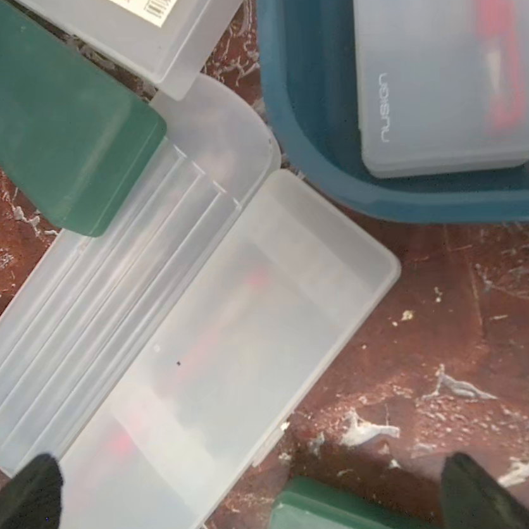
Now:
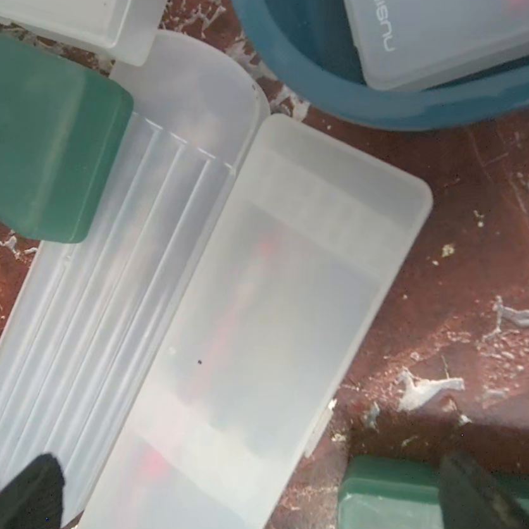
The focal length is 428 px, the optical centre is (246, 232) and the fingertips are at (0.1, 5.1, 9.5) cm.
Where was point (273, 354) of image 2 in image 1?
[242, 371]
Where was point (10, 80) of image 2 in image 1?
[66, 86]
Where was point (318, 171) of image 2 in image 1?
[309, 225]
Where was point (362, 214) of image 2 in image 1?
[339, 269]
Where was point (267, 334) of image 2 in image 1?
[241, 353]
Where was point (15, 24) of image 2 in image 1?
[78, 37]
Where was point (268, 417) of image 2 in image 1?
[227, 424]
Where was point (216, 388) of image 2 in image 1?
[187, 389]
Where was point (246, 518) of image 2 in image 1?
[191, 508]
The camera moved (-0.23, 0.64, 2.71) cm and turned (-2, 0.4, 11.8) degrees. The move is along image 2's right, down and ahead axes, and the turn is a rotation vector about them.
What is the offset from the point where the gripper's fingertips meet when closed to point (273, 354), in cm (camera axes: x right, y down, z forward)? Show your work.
Match in image 1: (242, 371)
Lens distortion: small
With the camera's turn undone = (242, 371) rotated by (2, -0.4, -11.8) degrees = (266, 353)
Parallax in x = 266 - 273 = -7 px, too small to triangulate
Depth by eye ≈ 16.2 cm
Right of the camera ≈ 1.0 cm
Down from the camera ≈ 4.3 cm
Offset = (right, down, depth) - fingertips = (1.0, 4.3, 16.2) - (0.1, 5.1, 9.5) = (0.9, -0.8, 6.7) cm
Between the fingers? no
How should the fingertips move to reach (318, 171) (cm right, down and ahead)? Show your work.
Match in image 1: (309, 225)
Lens distortion: small, but non-square pixels can throw off triangulation
Depth by eye ≈ 15.7 cm
Right of the camera = (x - centre x) · depth / focal length = (318 - 246) · 15.7 / 428 = 2.6 cm
Down from the camera = (y - centre y) · depth / focal length = (171 - 232) · 15.7 / 428 = -2.2 cm
Offset = (right, down, depth) - fingertips = (2.6, -2.2, 15.7) - (0.1, 5.1, 9.5) = (2.5, -7.3, 6.2) cm
Between the fingers? no
